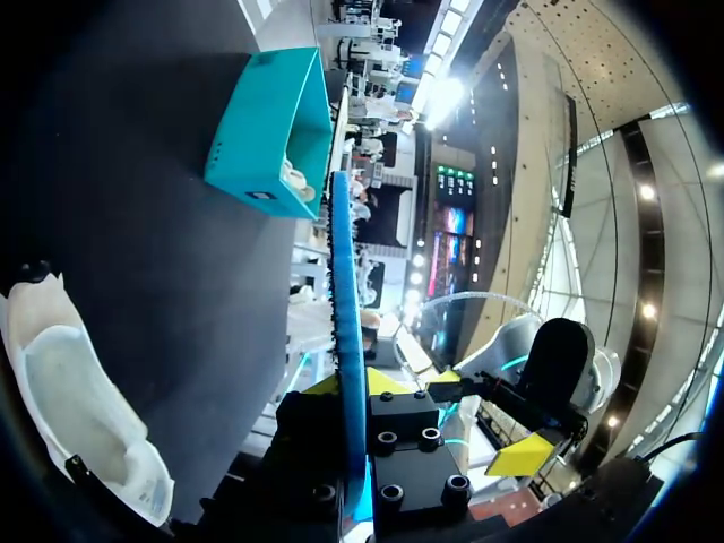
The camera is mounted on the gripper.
1. Estimate, in the real 3D scene, the distance from the spot at (x=520, y=419) to the spot at (x=231, y=236).
[A] 796 mm [B] 546 mm
B
2. Tell me the distance from the viewpoint to the spot at (x=259, y=388).
[A] 311 mm [B] 663 mm
B
3. Checking: how far is the spot at (x=278, y=363) from my camera right now?
[A] 882 mm [B] 494 mm [C] 2811 mm [D] 1575 mm
A
4. Along the viewing direction, how far away is the spot at (x=520, y=419)?
[A] 159 mm [B] 106 mm
A
5. Along the optical axis, what's the offset from the spot at (x=190, y=436) to the spot at (x=382, y=234)?
[A] 6322 mm [B] 3690 mm [C] 2154 mm [D] 1257 mm
A
6. is the spot at (x=402, y=241) further away than 4000 mm from cam
[A] Yes [B] No
A
7. Tell me the distance between the camera and the spot at (x=231, y=236).
[A] 438 mm [B] 875 mm [C] 619 mm
A
8. Between the spot at (x=402, y=241) and the spot at (x=259, y=388), how far is it?
[A] 6330 mm [B] 13276 mm
A
